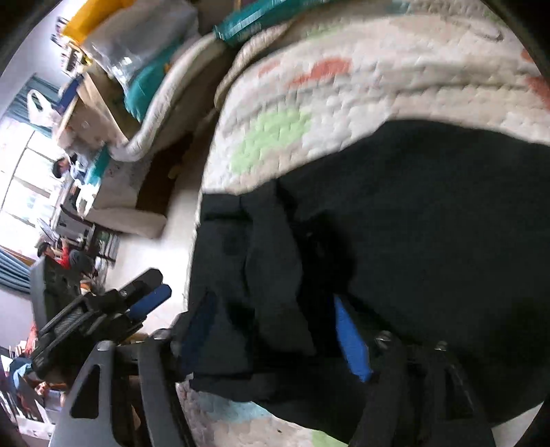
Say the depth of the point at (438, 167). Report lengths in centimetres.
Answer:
9.2cm, roughly.
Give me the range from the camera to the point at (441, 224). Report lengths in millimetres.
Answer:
The point at (441, 224) sits about 95mm away.
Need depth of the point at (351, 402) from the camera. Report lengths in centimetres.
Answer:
8.9cm.
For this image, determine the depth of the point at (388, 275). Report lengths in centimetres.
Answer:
Somewhere near 10.6cm.
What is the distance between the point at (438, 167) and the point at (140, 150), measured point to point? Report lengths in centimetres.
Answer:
They're about 72.8cm apart.
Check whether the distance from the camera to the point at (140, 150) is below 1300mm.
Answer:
Yep
